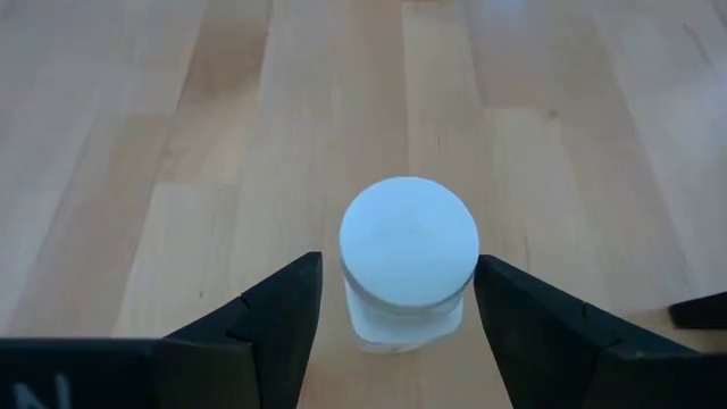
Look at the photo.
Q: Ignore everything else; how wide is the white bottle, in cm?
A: 3.6
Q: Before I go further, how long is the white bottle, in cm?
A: 5.1
